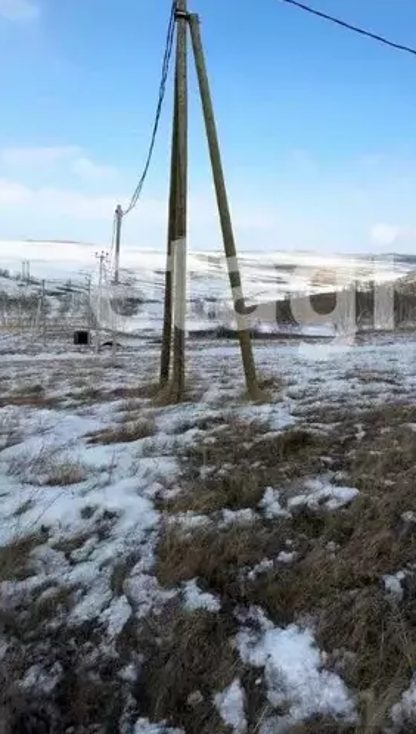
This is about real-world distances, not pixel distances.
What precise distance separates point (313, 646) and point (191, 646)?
59 centimetres

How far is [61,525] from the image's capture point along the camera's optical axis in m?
4.14

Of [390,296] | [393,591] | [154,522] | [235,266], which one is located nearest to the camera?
[393,591]

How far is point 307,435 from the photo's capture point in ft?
19.4

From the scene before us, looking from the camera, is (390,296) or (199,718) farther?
(390,296)

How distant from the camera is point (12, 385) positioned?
1227 centimetres

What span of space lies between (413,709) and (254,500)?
200cm

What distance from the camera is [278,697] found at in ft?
8.67

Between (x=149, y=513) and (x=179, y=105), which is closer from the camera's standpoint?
(x=149, y=513)

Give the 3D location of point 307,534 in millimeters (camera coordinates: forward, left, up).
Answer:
(3875, -663, -1086)

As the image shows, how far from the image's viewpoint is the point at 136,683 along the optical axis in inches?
109

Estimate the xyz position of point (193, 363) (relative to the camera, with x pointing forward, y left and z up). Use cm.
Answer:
(1751, 41, 16)

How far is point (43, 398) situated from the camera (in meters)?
9.71

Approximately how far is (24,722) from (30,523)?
65.3 inches

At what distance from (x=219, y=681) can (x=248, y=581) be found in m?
0.73

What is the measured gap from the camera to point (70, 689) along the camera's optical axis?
9.00ft

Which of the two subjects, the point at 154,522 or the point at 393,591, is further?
the point at 154,522

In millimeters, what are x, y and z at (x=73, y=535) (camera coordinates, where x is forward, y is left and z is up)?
(4007, 884, -1097)

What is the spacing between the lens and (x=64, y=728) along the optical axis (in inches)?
101

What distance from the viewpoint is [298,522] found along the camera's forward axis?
159 inches

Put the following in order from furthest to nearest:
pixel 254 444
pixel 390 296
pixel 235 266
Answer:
pixel 390 296
pixel 235 266
pixel 254 444

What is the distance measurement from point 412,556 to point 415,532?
27cm

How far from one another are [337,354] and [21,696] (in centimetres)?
1653
